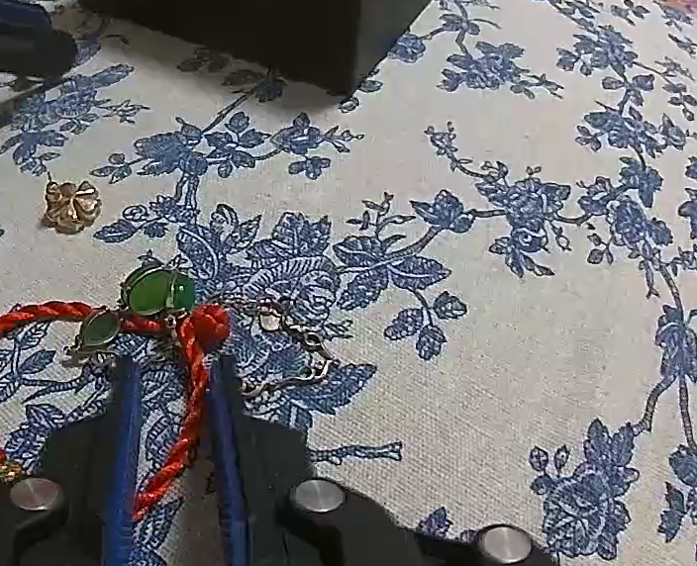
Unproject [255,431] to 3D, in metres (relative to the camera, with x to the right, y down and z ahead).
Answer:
(-0.014, 0.024, 0.096)

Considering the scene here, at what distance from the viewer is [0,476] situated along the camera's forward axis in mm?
106

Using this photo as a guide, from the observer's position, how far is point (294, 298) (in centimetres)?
14.9

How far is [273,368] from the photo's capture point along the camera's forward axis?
137 mm

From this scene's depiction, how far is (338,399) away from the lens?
0.442 feet

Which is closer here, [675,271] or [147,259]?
[147,259]

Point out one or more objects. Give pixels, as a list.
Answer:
- small silver chain (309, 339)
- red cord bracelet (179, 402)

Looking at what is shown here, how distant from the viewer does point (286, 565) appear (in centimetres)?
7.2

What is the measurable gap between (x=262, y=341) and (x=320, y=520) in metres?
0.069

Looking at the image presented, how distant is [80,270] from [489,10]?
22.0 centimetres

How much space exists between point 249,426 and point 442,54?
0.599 feet

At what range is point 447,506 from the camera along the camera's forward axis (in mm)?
123

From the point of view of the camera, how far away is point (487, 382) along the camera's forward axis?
143mm

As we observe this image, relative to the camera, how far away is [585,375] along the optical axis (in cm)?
14.8

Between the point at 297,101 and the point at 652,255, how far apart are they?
0.128 m

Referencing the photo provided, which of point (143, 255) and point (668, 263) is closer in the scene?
point (143, 255)

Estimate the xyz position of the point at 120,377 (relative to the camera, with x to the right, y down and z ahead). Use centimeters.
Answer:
(-4.2, 1.8, 10.7)

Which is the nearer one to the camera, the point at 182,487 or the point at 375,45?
the point at 182,487
